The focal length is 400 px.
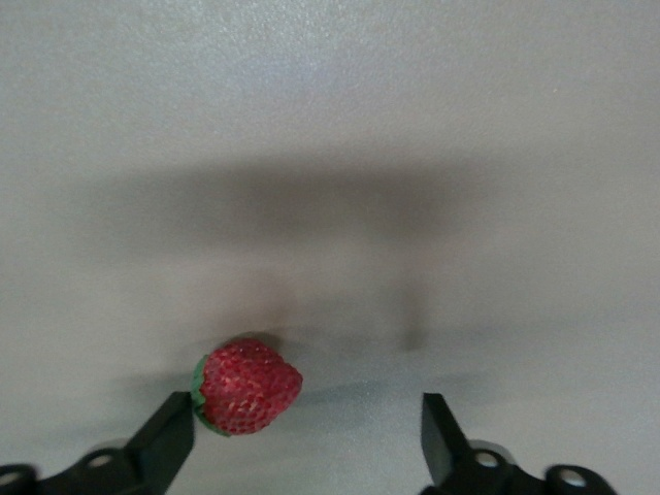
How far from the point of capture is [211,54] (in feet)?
0.378

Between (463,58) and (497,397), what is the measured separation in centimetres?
12.8

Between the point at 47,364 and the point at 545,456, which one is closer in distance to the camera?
the point at 47,364

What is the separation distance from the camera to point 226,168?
12.6 cm

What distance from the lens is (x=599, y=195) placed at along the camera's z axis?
134 mm

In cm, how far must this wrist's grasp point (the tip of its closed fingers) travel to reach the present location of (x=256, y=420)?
3.4

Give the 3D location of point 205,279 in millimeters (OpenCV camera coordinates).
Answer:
(-44, 10, 139)

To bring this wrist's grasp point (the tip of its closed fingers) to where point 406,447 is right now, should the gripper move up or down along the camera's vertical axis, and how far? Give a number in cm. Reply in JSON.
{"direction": "down", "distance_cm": 2.0}

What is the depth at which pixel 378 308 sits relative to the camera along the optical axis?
0.477 feet

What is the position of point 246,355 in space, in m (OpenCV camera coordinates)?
(-0.029, 0.035, 0.136)

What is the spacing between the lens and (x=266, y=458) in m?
0.168

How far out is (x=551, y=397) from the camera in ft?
0.532

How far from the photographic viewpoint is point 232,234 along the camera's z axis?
13.4cm

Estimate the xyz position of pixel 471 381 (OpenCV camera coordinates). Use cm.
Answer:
(5.5, 5.1, 15.8)

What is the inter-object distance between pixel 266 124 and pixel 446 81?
0.183ft

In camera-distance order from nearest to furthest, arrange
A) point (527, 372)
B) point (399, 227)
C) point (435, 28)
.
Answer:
point (435, 28)
point (399, 227)
point (527, 372)

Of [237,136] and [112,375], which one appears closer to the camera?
[237,136]

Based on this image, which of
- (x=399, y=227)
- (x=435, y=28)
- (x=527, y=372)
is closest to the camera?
(x=435, y=28)

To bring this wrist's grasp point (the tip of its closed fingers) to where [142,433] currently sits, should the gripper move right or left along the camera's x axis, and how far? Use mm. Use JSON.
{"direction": "left", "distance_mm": 47}

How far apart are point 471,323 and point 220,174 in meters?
0.104

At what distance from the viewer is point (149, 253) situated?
13.5 cm

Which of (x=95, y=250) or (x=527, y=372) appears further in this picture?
(x=527, y=372)

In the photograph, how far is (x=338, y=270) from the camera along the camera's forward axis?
0.140 m

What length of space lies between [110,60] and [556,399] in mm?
200

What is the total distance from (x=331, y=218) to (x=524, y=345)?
0.090 metres

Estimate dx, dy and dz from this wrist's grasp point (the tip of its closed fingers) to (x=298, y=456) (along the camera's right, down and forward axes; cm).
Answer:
(-0.4, 2.4, 0.4)

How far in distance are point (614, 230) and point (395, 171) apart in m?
0.081
